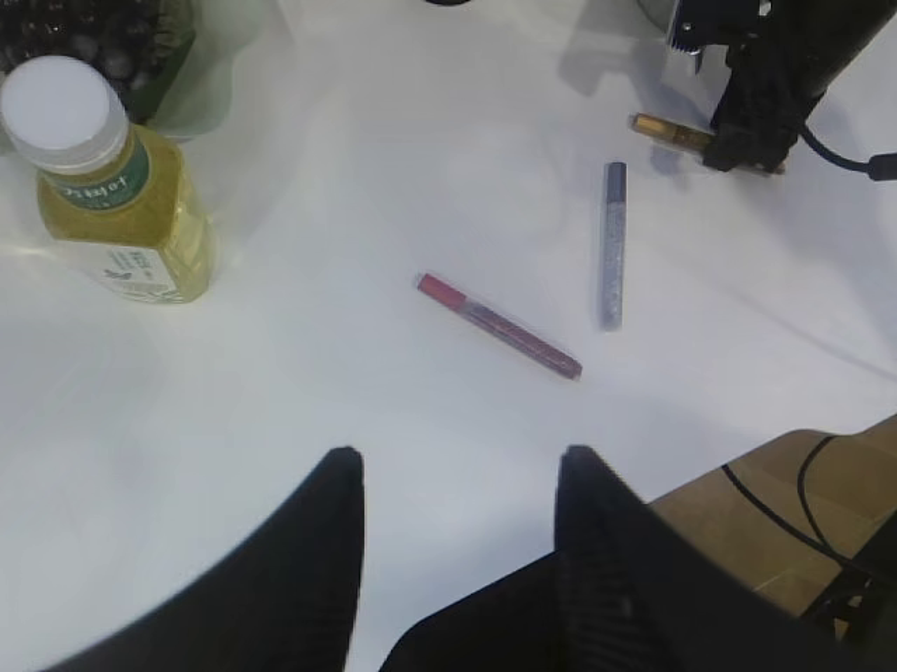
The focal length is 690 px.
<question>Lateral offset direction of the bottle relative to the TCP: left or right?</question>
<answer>left</answer>
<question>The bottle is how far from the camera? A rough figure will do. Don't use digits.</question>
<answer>twelve inches</answer>
